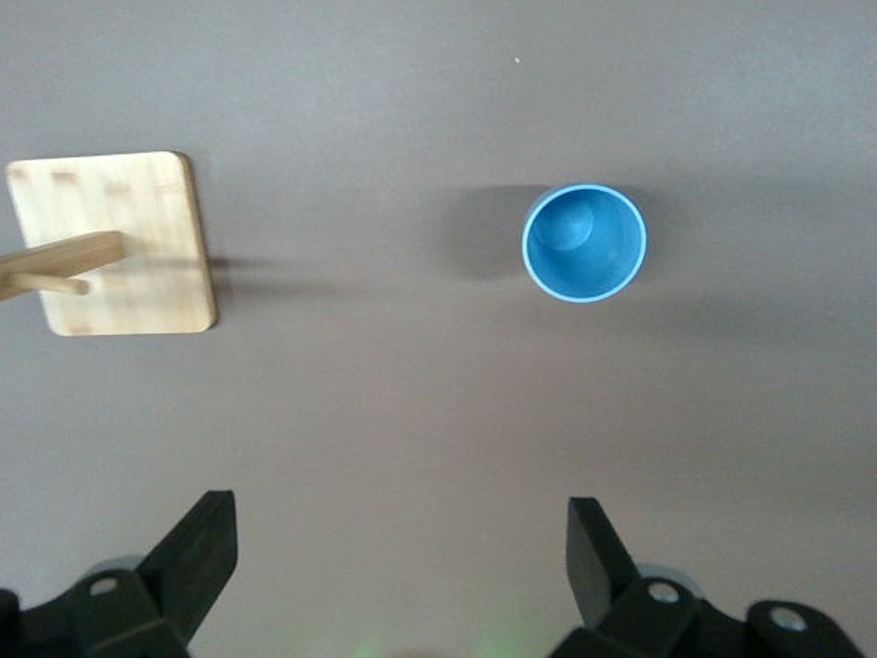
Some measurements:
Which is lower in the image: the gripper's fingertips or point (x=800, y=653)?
Point (x=800, y=653).
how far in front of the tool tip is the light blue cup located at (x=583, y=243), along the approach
Around 31.2 cm.
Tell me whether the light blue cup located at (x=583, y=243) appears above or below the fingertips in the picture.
Above.
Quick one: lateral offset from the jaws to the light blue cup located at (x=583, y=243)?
13.0 cm right.
